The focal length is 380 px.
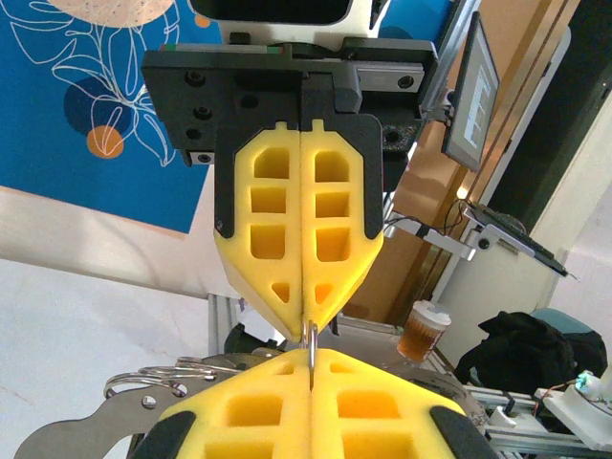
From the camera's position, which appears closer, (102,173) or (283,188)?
(283,188)

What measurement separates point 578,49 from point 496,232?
224.4cm

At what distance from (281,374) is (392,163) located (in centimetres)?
11.5

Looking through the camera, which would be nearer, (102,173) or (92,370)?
(92,370)

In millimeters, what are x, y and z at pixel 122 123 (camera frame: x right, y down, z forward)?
(-335, -192, 681)

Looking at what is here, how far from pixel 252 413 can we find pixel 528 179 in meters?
2.638

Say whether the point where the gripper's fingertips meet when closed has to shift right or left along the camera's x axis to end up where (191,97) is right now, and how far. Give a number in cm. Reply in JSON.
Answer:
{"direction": "left", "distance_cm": 4.1}

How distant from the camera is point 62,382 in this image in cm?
49.1

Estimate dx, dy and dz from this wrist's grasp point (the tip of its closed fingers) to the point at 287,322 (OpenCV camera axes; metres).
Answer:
(-0.007, -0.009, 0.012)

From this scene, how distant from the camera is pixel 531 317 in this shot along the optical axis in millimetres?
1588

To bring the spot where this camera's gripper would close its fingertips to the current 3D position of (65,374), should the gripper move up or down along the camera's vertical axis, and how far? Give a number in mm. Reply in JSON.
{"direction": "down", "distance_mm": 162}

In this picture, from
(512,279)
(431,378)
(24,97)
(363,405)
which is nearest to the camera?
(363,405)

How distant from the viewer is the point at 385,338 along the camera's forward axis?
0.935m

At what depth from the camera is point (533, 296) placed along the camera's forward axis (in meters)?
2.040

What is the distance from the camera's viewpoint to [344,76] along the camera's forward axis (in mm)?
123

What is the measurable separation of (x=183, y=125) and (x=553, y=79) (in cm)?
273.4

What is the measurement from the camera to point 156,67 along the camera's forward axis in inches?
4.71

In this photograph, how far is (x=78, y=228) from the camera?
723mm

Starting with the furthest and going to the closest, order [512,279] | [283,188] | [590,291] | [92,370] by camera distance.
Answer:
[512,279]
[590,291]
[92,370]
[283,188]

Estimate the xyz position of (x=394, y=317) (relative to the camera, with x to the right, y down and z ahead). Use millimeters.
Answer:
(286, 290, 1223)

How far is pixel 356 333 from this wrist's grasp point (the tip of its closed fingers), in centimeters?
85.1

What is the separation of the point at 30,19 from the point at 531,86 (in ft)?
3.830

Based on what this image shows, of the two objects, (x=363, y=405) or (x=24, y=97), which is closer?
(x=363, y=405)

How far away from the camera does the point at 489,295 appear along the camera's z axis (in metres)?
2.241

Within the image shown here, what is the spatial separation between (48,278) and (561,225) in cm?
235.5

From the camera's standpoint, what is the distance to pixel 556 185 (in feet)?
7.072

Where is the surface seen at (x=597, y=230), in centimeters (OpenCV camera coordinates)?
(150.6, 1.0, 192.9)
